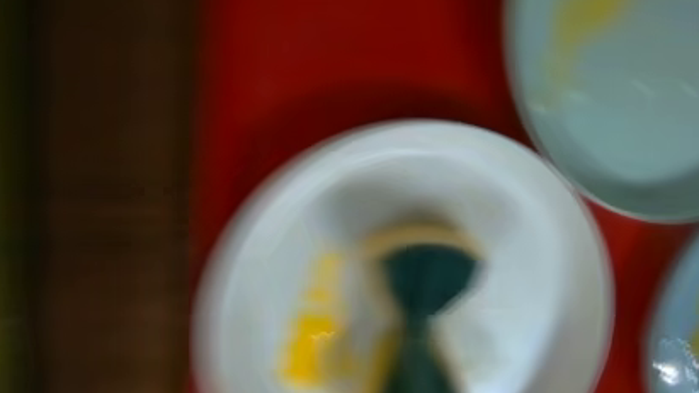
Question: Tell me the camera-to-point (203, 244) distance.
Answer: 24.2 cm

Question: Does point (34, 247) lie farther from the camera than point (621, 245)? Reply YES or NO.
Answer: NO

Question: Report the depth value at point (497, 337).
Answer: 26.8 cm

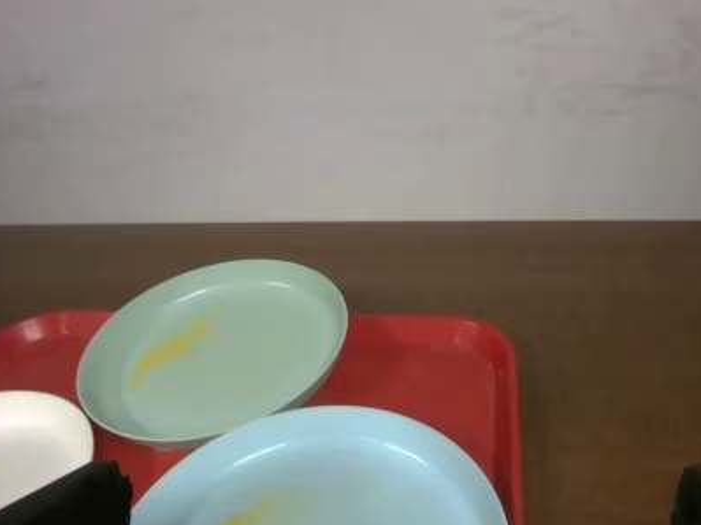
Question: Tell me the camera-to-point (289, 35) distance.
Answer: 57.6 cm

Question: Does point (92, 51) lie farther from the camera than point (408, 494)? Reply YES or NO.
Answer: YES

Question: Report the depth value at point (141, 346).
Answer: 43.5 cm

